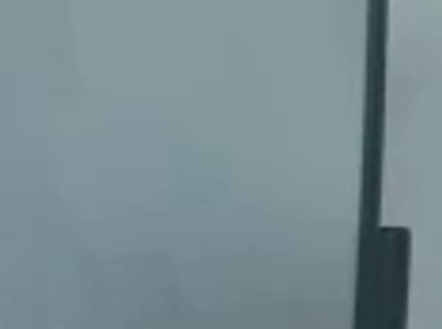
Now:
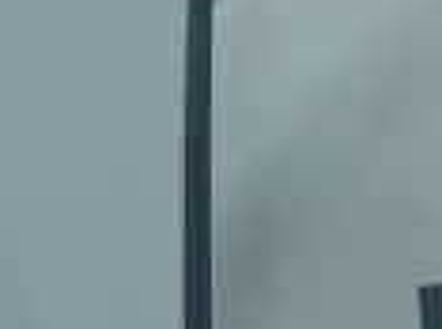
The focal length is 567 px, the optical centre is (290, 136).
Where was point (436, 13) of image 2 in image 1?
out of view
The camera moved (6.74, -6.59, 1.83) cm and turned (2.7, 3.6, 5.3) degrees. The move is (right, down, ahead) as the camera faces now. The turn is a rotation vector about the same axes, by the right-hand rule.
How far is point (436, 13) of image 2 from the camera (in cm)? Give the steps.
Match in image 1: out of view, so can't triangulate
Depth ≈ 66.1 cm
